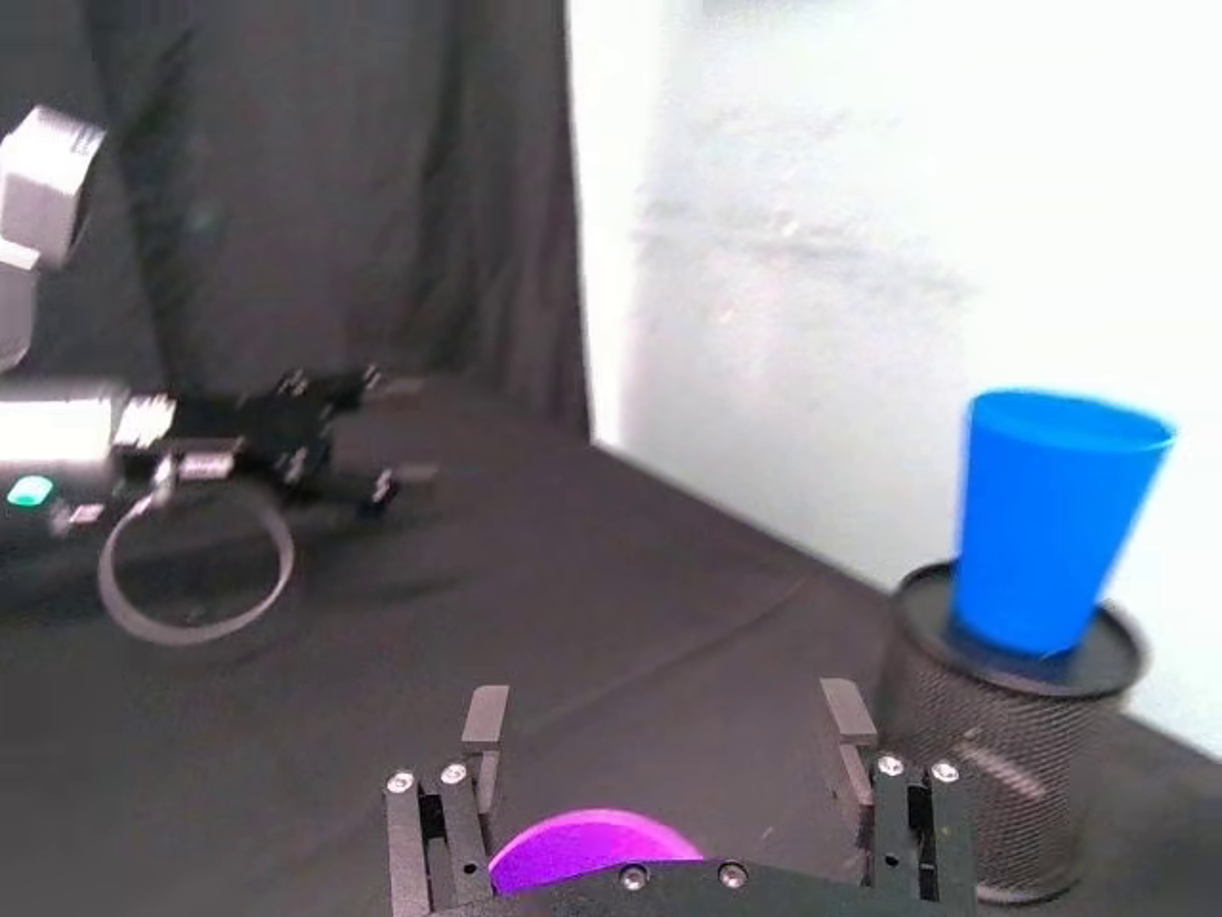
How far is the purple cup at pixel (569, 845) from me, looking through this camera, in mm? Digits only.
210
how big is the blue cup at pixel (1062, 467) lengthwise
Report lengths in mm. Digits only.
94
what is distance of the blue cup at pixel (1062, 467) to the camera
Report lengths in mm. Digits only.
227
